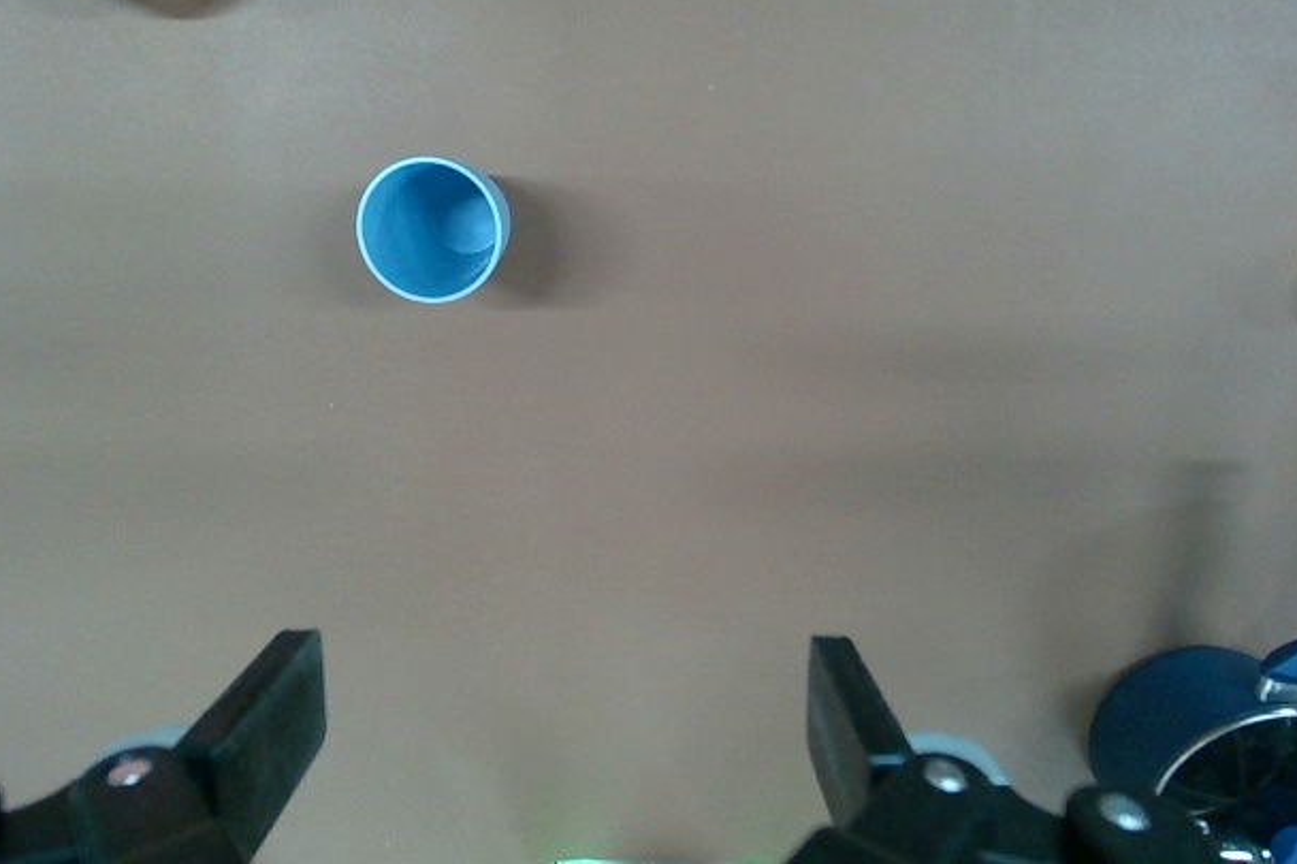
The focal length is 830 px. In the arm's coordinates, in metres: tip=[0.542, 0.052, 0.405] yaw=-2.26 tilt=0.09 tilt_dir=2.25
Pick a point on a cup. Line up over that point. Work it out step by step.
Cup: pixel (431, 214)
Spot straight below the gripper: (617, 319)
Offset right in the picture ≈ -0.121 m
Offset up in the picture ≈ 0.073 m
Picture right, in the arm's axes = (cos(yaw), sin(yaw)) = (cos(-2.26), sin(-2.26)) = (-0.636, -0.772)
Picture up, in the arm's axes = (-sin(yaw), cos(yaw)) = (0.772, -0.636)
Move = offset right × picture right + offset up × picture up = -0.121 × (-0.636, -0.772) + 0.073 × (0.772, -0.636) = (0.133, 0.047) m
Goal = tip + move = (0.542, 0.052) + (0.133, 0.047) = (0.675, 0.099) m
Distance to move = √(0.133² + 0.047²) = 0.141 m
Already lined up (within 0.02 m)? 0.141 ≥ 0.02, so no
